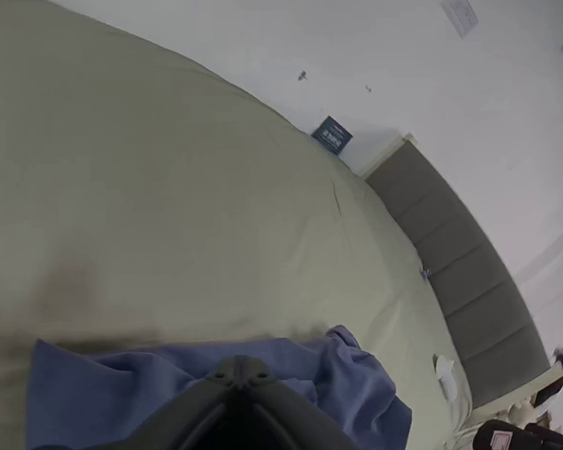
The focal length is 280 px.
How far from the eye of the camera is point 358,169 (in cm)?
143.2

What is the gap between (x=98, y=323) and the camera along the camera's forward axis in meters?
0.171

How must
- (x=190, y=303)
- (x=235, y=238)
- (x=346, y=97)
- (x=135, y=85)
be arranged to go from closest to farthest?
1. (x=190, y=303)
2. (x=235, y=238)
3. (x=135, y=85)
4. (x=346, y=97)

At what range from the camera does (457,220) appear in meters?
0.918

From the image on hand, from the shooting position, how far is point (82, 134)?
0.276 metres

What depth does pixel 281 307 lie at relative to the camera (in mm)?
341

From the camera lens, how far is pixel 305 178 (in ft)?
2.343

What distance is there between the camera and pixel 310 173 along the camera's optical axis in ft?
2.525

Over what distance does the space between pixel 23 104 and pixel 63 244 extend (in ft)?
0.765

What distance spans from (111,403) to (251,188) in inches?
15.93

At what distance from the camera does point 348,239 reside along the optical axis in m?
0.644

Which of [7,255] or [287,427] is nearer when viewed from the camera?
[287,427]

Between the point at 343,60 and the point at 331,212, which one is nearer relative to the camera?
the point at 331,212

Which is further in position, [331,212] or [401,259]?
[401,259]

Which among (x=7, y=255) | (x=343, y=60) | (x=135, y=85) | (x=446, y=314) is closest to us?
(x=7, y=255)

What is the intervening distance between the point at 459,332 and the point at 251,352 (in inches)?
32.57

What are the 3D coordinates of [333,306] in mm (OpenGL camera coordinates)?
(86, -130, -429)

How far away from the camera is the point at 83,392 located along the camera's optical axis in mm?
108

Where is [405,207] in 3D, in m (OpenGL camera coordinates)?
(0.534, 0.080, -1.109)

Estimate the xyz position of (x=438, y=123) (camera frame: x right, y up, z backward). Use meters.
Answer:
(0.865, 0.558, -1.295)

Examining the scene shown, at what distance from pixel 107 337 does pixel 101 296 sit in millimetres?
36

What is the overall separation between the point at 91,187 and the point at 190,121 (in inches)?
11.63

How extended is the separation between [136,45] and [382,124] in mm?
1107
